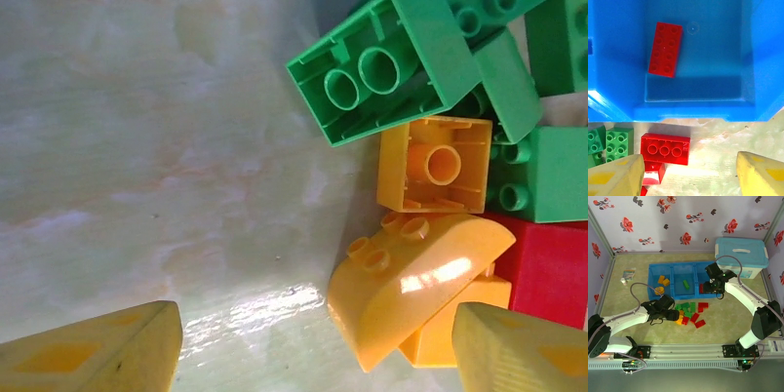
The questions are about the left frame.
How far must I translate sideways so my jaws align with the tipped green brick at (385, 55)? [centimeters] 1.8 cm to the right
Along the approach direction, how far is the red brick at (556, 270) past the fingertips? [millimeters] 29 mm
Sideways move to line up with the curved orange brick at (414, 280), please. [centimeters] 2.9 cm to the right
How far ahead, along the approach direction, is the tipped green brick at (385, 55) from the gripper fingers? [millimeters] 39 mm
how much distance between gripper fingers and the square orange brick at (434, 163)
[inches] 2.5 in
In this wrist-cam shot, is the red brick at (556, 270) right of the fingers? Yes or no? yes
